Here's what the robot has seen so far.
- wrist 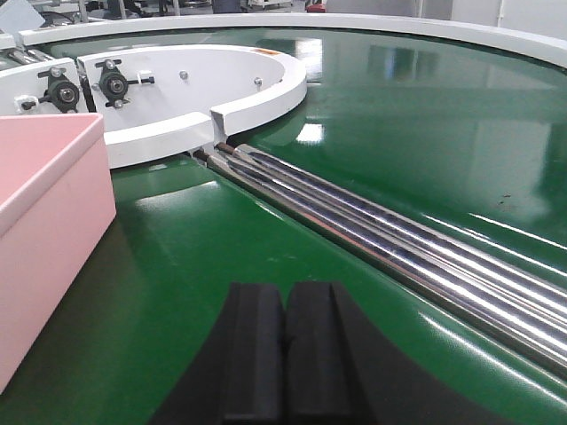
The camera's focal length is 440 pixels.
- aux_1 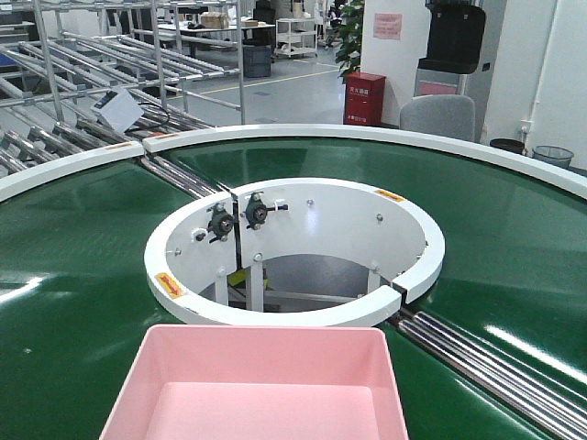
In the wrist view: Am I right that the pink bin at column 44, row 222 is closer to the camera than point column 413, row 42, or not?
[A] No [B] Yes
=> B
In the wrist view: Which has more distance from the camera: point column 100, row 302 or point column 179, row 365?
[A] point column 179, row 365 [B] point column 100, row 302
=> B
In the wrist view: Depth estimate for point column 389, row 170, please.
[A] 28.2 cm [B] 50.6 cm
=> B
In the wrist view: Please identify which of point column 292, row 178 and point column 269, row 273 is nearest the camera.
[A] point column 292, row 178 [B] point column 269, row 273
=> B
